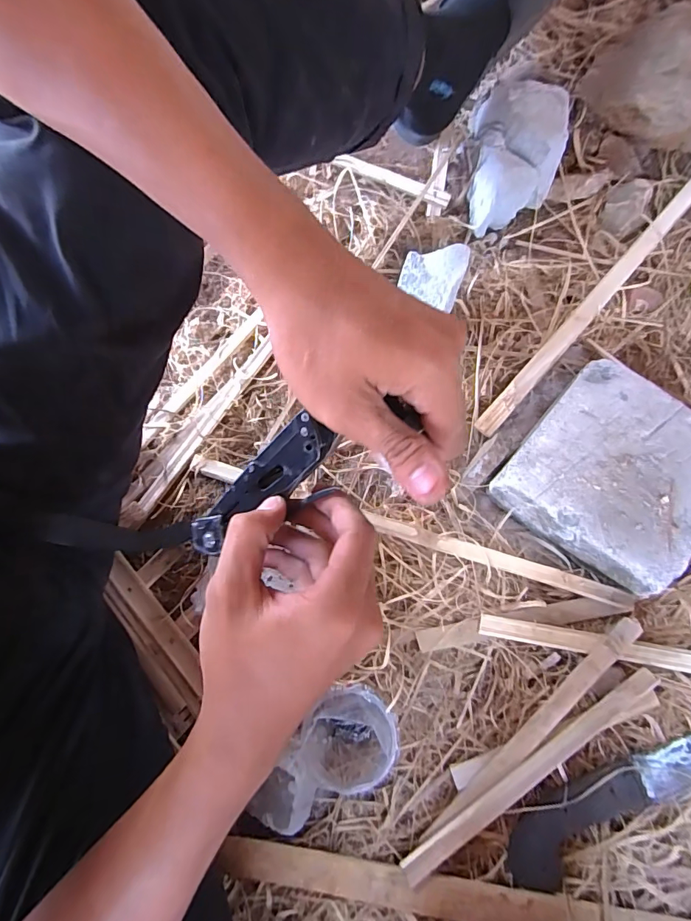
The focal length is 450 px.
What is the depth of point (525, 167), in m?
0.579
